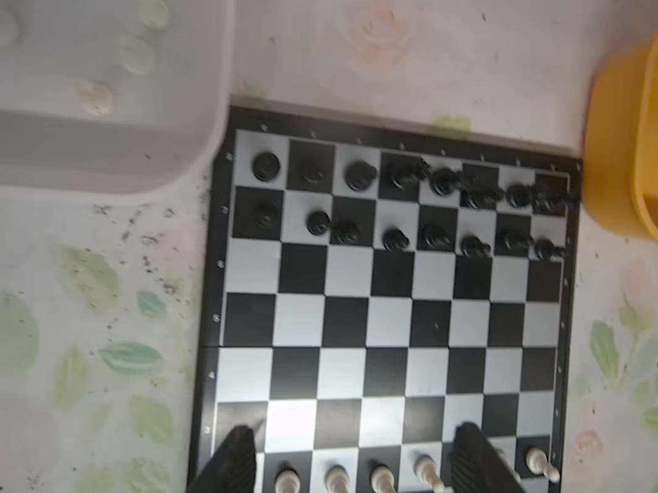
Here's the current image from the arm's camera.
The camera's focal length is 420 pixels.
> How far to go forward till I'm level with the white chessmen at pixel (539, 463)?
14.1 centimetres.
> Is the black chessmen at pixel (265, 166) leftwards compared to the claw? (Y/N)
Y.
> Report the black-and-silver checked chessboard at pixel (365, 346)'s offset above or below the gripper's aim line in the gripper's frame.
Down by 11.9 centimetres.
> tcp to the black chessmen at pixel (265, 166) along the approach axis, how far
18.9 centimetres.
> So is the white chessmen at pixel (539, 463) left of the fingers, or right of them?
Right.
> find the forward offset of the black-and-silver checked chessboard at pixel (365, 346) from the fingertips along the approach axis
15.8 centimetres.
